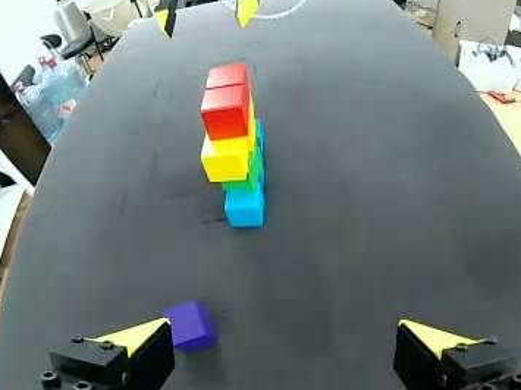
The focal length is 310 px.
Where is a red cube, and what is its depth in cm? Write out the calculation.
Location: (225, 110)
Opposite edges: (201, 116), (248, 108)
Apparent size = √((248 - 201)² + (116 - 108)²) = 48 px
Physical size ≈ 3.4 cm
Distance = focal length × physical size / apparent size = 310 × 3.4 / 48 = 22.0 cm
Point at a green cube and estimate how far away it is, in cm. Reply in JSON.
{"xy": [231, 189], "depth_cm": 27.1}
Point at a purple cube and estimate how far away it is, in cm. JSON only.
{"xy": [191, 326], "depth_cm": 21.3}
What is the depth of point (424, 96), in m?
0.382
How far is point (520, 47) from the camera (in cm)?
151.9
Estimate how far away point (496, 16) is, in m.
1.329
